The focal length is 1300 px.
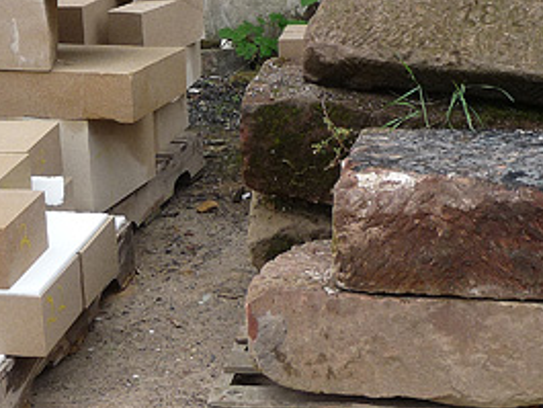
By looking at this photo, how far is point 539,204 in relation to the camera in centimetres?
358

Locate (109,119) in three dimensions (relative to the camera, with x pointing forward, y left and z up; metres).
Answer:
(5.32, 0.67, 0.34)

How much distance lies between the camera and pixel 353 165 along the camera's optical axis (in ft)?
12.5

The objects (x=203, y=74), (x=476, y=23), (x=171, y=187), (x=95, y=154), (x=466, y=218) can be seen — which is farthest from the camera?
(x=203, y=74)

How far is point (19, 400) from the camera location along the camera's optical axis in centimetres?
405

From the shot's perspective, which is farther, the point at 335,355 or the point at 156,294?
the point at 156,294

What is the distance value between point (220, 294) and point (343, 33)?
4.33 feet

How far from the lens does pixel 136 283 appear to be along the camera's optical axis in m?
5.29

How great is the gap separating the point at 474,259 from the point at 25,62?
227 cm

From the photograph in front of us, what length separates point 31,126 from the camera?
4.95 metres

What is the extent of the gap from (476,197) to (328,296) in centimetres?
50

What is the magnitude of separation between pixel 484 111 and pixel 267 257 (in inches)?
38.4

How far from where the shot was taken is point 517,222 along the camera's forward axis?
11.8 ft

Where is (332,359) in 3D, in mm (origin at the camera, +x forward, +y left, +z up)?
(3749, -172, -440)

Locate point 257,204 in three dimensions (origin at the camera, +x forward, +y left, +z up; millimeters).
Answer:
(4803, 53, 0)

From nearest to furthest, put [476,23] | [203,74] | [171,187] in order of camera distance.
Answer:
1. [476,23]
2. [171,187]
3. [203,74]

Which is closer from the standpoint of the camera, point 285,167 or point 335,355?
point 335,355

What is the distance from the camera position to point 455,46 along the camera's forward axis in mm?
4272

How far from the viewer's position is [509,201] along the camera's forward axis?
3587 mm

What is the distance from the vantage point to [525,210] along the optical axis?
3588 millimetres

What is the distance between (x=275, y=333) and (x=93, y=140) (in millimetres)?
1783

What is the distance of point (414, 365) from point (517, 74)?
1041mm
